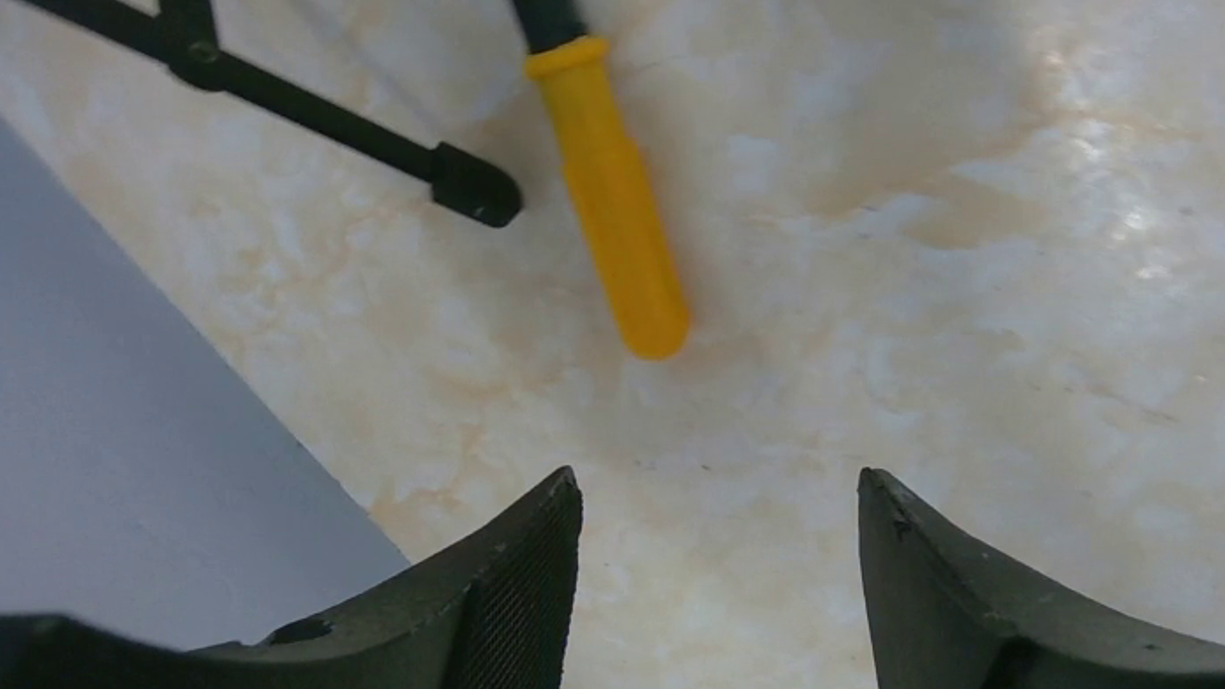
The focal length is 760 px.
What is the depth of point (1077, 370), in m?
0.174
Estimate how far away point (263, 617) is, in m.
0.275
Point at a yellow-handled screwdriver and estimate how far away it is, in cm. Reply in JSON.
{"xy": [612, 198], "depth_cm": 16.5}
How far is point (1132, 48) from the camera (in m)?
0.143
